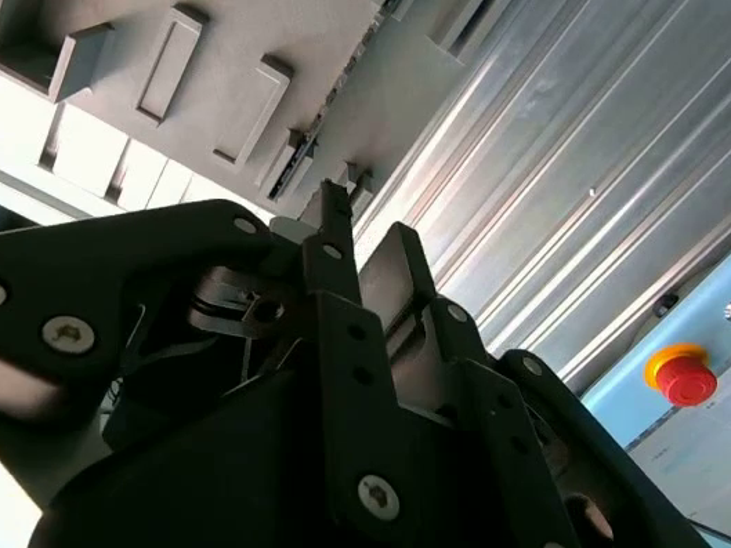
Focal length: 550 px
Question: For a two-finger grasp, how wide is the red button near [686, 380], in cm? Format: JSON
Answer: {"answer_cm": 3.0}

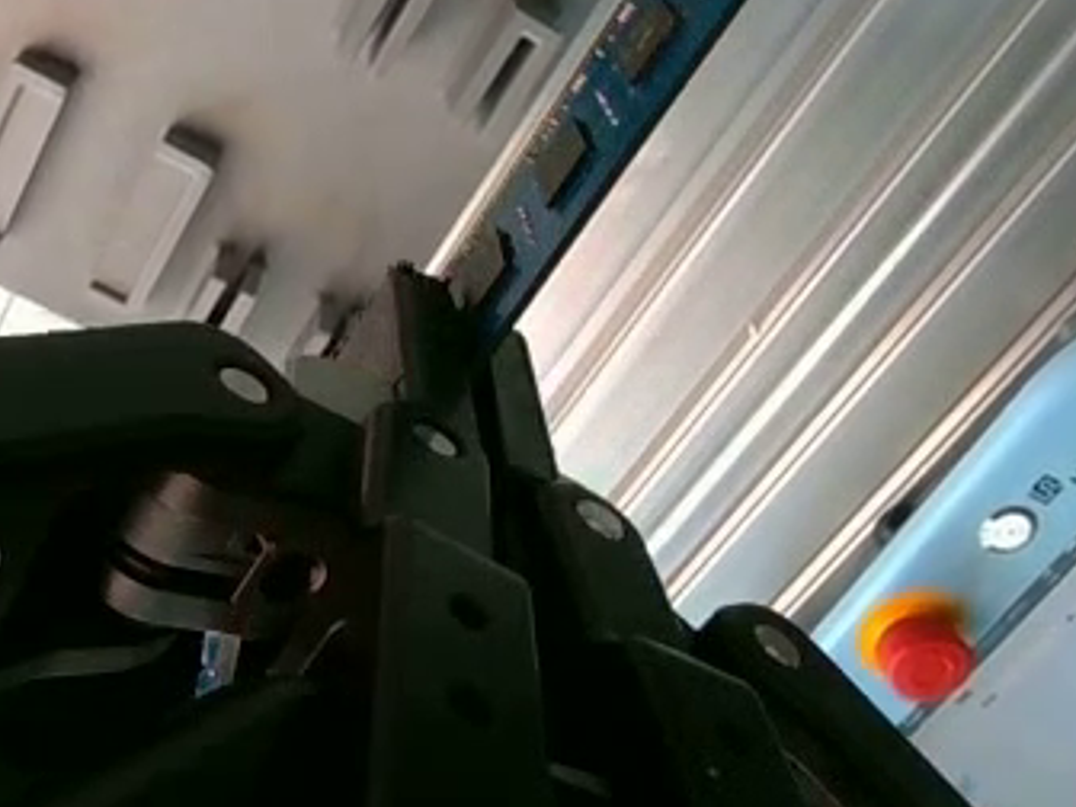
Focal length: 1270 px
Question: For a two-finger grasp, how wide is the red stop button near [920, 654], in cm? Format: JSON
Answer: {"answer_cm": 2.8}

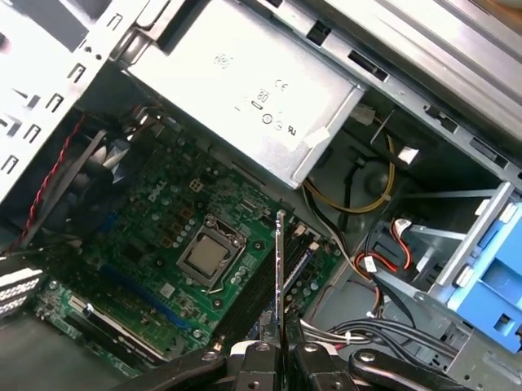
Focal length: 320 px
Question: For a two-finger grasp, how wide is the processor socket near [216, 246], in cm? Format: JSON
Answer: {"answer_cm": 4.9}

